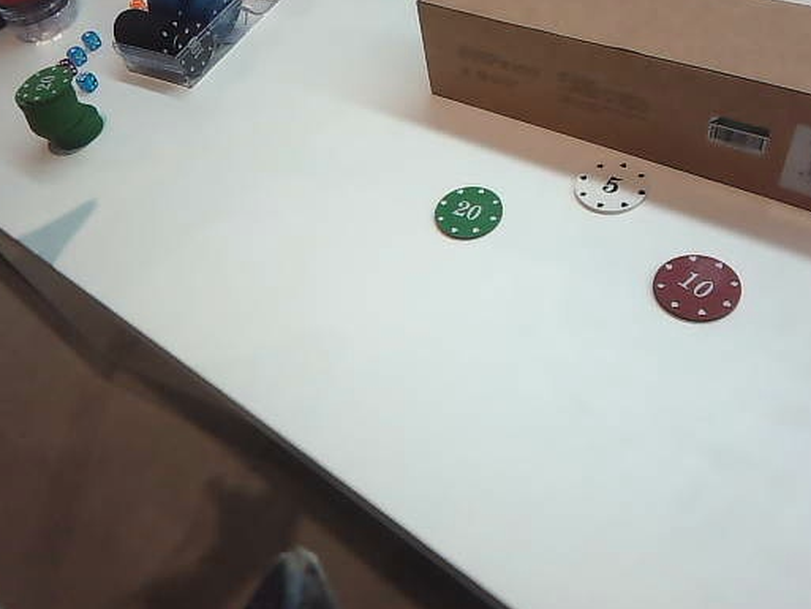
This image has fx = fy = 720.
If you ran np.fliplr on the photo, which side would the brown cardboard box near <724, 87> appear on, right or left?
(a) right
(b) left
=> b
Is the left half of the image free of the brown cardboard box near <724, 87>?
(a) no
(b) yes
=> b
